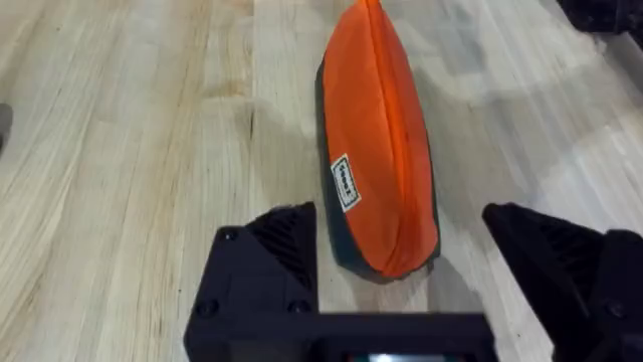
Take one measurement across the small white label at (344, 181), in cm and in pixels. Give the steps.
True size ~ 3.3 cm
Edge pixels: (337, 160), (352, 206)
Apparent size = sqrt((352 - 337)**2 + (206 - 160)**2) = 48 px
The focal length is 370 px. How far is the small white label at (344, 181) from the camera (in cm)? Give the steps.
Distance = focal length * true size / apparent size = 370 * 3.3 / 48 = 25.4 cm
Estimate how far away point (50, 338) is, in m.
0.23
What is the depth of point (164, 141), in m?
0.31
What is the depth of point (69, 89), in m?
0.33
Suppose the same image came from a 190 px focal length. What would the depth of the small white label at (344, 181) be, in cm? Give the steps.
Distance = focal length * true size / apparent size = 190 * 3.3 / 48 = 13.1 cm
